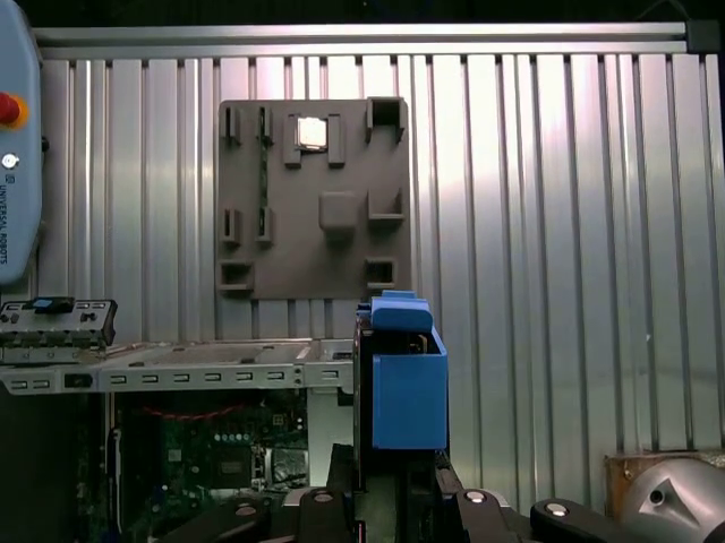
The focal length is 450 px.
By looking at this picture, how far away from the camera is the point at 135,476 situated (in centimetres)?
40.9

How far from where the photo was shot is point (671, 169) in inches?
19.84

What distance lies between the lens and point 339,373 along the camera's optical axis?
31.4cm

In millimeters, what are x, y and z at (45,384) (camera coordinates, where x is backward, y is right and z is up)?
(-307, -220, -75)

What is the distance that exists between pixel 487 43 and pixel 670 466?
1.645ft

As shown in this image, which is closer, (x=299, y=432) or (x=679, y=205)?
(x=299, y=432)

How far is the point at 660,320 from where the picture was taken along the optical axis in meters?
0.496

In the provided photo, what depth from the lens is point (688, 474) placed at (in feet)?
1.492

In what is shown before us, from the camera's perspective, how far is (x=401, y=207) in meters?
0.457

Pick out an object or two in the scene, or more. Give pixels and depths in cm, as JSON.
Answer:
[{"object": "disk", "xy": [403, 386], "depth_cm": 12.0}, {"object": "bench", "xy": [545, 227], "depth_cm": 49.6}]

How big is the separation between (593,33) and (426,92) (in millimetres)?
206

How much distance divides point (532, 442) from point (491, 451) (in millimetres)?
47

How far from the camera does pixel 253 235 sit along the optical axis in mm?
478

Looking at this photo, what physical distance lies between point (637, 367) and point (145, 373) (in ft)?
1.615

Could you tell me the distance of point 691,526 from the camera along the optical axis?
0.414 metres

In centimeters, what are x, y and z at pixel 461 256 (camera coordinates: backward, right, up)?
(-49.3, 10.9, 2.2)

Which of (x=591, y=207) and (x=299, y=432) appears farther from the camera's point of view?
(x=591, y=207)
